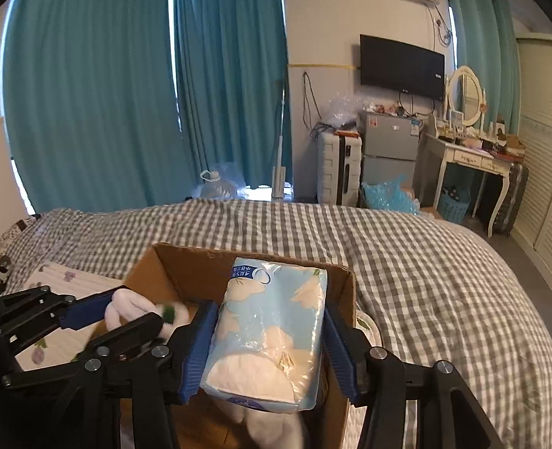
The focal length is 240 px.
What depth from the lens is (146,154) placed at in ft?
4.77

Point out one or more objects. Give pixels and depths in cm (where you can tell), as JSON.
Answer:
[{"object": "light-blue tissue pack", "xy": [270, 333], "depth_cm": 9.4}, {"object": "suitcase", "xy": [338, 169], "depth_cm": 156.5}, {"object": "dressing table", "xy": [471, 154]}, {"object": "grey checked bedcover", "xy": [444, 274], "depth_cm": 30.5}, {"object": "open cardboard box", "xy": [177, 270], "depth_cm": 26.2}, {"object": "small fridge", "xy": [390, 146], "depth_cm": 143.3}]

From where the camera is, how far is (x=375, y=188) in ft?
4.36

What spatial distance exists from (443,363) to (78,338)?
0.44 metres

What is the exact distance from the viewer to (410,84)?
1416 millimetres

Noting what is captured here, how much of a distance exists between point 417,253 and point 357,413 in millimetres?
277

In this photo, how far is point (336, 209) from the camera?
516 millimetres

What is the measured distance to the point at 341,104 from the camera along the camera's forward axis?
5.069 ft

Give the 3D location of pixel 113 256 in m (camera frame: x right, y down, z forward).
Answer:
(-0.329, 0.059, 0.402)

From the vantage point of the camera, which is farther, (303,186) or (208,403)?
(303,186)

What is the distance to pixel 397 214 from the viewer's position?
18.88 inches

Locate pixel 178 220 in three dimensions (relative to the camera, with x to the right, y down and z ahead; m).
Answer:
(-0.207, -0.012, 0.481)

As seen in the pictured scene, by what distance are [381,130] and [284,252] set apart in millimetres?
1392

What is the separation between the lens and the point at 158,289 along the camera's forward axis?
25.3 cm

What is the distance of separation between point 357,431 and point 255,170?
2081 millimetres

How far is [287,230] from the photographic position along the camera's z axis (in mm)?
430

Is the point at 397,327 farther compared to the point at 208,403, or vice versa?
the point at 397,327

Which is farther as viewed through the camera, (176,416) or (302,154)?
(302,154)
